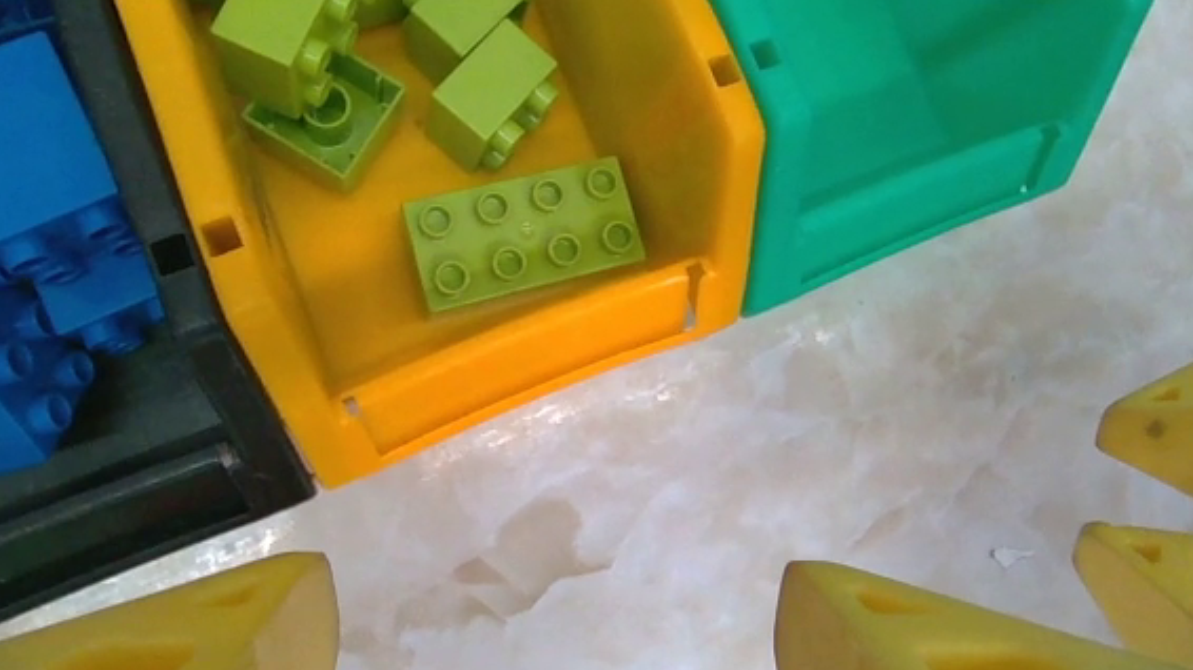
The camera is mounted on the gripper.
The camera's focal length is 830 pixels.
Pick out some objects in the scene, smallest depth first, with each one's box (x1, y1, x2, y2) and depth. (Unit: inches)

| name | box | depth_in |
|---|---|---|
| blue toy brick | [38, 251, 164, 354] | 7.7 |
| lime green toy brick | [426, 21, 559, 171] | 8.8 |
| lime green toy brick | [242, 57, 405, 192] | 8.9 |
| lime green toy brick | [405, 158, 645, 312] | 9.0 |

